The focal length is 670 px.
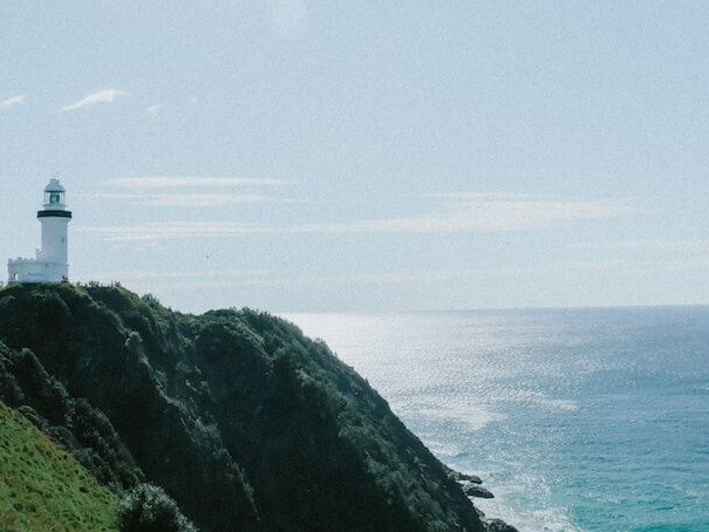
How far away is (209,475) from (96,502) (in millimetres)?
16736

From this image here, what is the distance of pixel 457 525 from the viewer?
56879mm

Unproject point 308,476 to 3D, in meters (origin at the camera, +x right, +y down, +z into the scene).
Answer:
(-3.53, 16.48, 52.58)

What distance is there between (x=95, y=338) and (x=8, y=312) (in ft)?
19.3

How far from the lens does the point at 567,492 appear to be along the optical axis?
77.6 m

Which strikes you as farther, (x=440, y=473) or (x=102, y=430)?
(x=440, y=473)

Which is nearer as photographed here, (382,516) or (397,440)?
(382,516)

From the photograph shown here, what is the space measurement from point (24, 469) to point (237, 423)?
88.1 ft

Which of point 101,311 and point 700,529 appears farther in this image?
point 700,529

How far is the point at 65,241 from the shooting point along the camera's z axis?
59.6 meters

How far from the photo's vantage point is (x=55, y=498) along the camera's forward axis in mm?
28058

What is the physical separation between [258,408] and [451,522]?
18999mm

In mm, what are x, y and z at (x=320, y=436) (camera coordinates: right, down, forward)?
(-2746, 14046, 55214)

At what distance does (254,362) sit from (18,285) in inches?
780

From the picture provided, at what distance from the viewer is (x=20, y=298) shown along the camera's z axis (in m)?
49.3

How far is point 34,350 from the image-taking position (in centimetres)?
4654

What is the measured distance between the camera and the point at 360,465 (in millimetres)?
53487

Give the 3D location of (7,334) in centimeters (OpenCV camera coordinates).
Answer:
(-2331, 465, 4631)

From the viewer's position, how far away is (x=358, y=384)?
2891 inches

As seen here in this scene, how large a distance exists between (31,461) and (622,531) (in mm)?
55232

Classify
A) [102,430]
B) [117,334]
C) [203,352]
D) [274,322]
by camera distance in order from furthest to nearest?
[274,322] → [203,352] → [117,334] → [102,430]

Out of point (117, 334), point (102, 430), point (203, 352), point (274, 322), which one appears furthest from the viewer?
point (274, 322)

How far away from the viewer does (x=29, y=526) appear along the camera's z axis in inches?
933
